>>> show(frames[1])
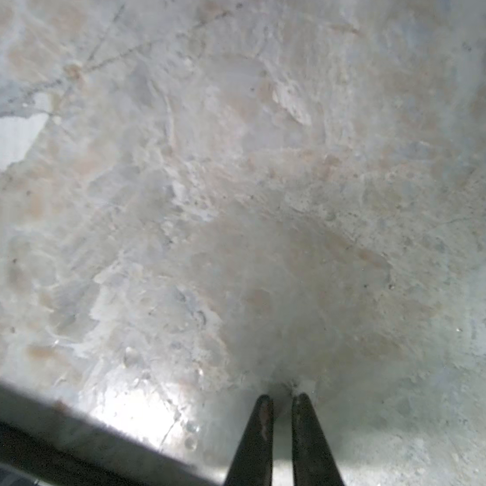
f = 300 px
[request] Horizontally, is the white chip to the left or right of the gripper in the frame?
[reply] left
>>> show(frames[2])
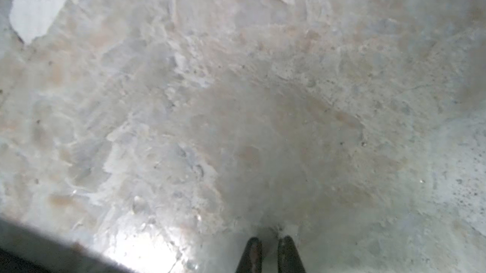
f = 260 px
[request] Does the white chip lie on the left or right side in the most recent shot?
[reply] left
